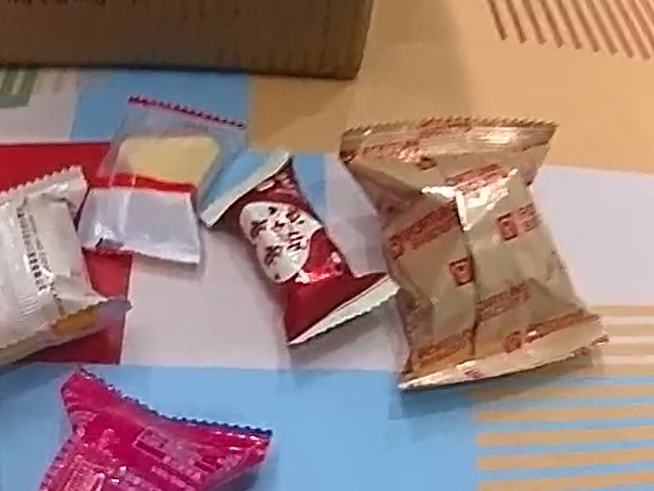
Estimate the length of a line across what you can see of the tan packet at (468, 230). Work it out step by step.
Actual span ≈ 7.7 cm
Endpoints: (442, 117), (503, 376)
Apparent span = √((503 - 442)² + (376 - 117)²) = 266 px
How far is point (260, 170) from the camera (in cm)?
23.0
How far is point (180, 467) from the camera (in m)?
0.163
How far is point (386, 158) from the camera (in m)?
0.199
